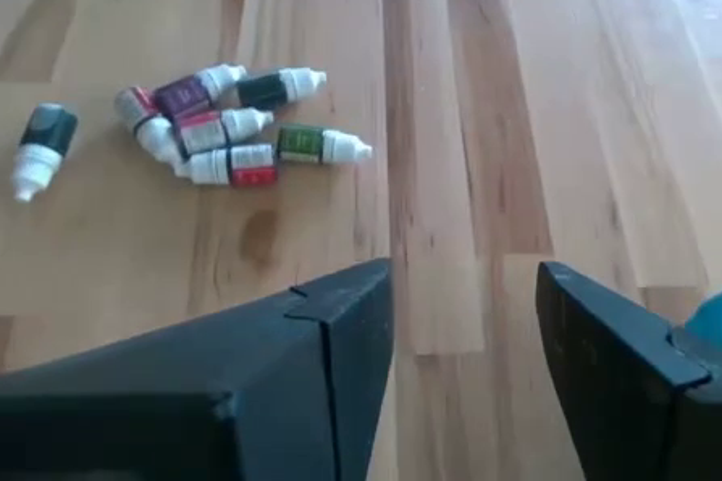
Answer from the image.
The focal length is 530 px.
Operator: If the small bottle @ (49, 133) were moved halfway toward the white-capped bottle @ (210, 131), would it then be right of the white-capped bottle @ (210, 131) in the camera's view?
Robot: no
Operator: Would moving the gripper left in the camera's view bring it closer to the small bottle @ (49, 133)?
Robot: yes
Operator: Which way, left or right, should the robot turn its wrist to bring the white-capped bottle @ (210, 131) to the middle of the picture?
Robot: left
